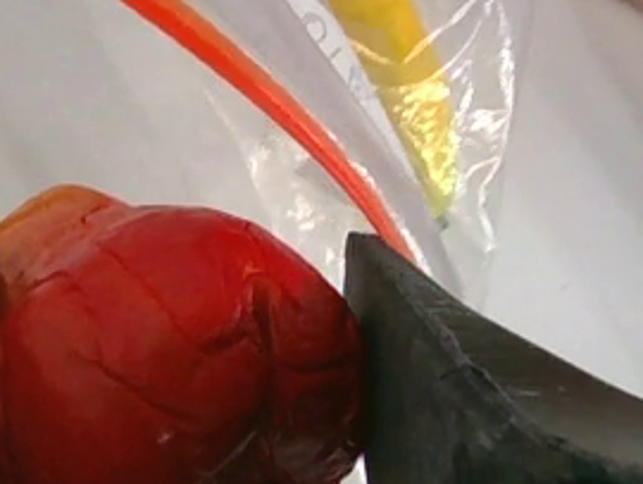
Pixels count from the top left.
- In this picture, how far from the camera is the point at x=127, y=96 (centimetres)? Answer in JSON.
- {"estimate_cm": 26.0}
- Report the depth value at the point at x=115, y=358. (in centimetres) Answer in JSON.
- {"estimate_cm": 11.0}
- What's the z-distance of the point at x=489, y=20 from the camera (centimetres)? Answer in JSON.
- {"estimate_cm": 40.0}
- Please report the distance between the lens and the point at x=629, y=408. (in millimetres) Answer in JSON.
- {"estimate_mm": 88}
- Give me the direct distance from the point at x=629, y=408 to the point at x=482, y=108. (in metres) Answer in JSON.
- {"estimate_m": 0.292}
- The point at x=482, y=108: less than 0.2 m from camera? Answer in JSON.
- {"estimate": false}
